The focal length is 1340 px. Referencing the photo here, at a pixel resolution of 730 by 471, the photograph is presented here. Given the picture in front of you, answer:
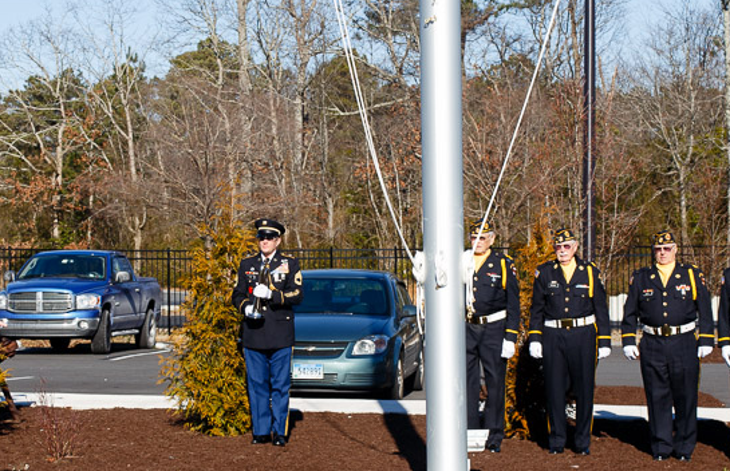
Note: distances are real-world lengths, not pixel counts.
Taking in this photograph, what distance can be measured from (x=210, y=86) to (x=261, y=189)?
524cm

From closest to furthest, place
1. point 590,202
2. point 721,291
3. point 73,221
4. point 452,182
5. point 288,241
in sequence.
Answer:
point 452,182 < point 721,291 < point 590,202 < point 288,241 < point 73,221

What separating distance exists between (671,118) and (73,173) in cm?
2318

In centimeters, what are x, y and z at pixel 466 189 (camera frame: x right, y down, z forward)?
(248, -113, 3276)

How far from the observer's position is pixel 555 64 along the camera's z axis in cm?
3878

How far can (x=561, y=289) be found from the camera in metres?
11.2

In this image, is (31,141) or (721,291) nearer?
(721,291)

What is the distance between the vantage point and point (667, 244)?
36.1ft

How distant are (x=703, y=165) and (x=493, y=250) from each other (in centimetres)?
3036

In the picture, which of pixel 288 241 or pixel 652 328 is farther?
pixel 288 241

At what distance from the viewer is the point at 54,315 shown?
75.0ft

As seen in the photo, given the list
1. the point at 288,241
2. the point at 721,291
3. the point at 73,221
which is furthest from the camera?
the point at 73,221

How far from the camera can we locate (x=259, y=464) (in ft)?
34.1

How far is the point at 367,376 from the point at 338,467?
4.83m

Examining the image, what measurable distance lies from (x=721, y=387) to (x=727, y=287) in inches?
270

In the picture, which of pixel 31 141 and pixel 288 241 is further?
pixel 31 141

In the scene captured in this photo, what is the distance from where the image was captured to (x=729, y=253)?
32643mm

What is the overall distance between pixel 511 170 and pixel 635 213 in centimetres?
413

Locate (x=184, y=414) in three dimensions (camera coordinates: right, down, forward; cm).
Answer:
(-169, 167, 1250)

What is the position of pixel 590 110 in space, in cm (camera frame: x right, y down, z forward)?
(362, -201, 2167)

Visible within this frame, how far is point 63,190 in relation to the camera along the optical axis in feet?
168

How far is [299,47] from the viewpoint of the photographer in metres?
44.5

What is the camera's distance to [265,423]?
11391 mm
